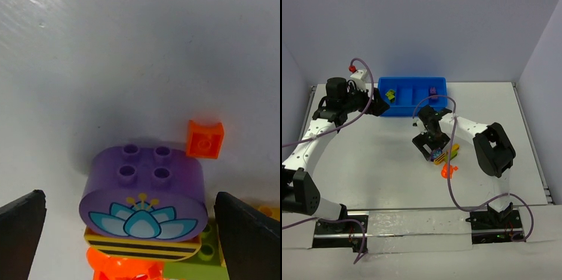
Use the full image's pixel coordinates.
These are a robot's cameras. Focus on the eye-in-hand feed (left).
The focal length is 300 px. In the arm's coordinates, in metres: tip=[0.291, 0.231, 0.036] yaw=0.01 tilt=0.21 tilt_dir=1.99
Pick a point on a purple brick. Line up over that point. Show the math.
Purple brick: at (145, 185)
Going straight down, the gripper lands at: (129, 197)
Error right in the picture ≈ 0.008 m
Error up in the picture ≈ 0.014 m
Picture right, in the arm's axes = (cos(yaw), sin(yaw)) = (cos(0.01), sin(0.01)) = (1.000, 0.010)
Picture up, in the arm's axes = (-sin(yaw), cos(yaw)) = (-0.010, 1.000)
Move = error right × picture right + error up × picture up = 0.008 × (1.000, 0.010) + 0.014 × (-0.010, 1.000) = (0.008, 0.014) m
New position = tip + move = (0.291, 0.231) + (0.008, 0.014) = (0.299, 0.245) m
Distance to move = √(0.008² + 0.014²) = 0.016 m
Already lined up (within 0.02 m)? 0.016 < 0.02, so yes
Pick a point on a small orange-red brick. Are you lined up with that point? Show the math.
Small orange-red brick: at (204, 138)
Going straight down, the gripper lands at: (129, 197)
Error right in the picture ≈ 0.035 m
Error up in the picture ≈ 0.028 m
Picture right, in the arm's axes = (cos(yaw), sin(yaw)) = (cos(0.01), sin(0.01)) = (1.000, 0.010)
Picture up, in the arm's axes = (-sin(yaw), cos(yaw)) = (-0.010, 1.000)
Move = error right × picture right + error up × picture up = 0.035 × (1.000, 0.010) + 0.028 × (-0.010, 1.000) = (0.035, 0.028) m
New position = tip + move = (0.291, 0.231) + (0.035, 0.028) = (0.326, 0.259) m
Distance to move = √(0.035² + 0.028²) = 0.045 m
Lined up (within 0.02 m)? 0.045 ≥ 0.02, so no
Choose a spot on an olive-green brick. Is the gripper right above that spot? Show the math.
Olive-green brick: at (209, 262)
Going straight down, the gripper lands at: (129, 197)
Error right in the picture ≈ 0.046 m
Error up in the picture ≈ -0.044 m
Picture right, in the arm's axes = (cos(yaw), sin(yaw)) = (cos(0.01), sin(0.01)) = (1.000, 0.010)
Picture up, in the arm's axes = (-sin(yaw), cos(yaw)) = (-0.010, 1.000)
Move = error right × picture right + error up × picture up = 0.046 × (1.000, 0.010) + (-0.044) × (-0.010, 1.000) = (0.046, -0.044) m
New position = tip + move = (0.291, 0.231) + (0.046, -0.044) = (0.337, 0.187) m
Distance to move = √(0.046² + (-0.044)²) = 0.064 m
Lined up (within 0.02 m)? 0.064 ≥ 0.02, so no
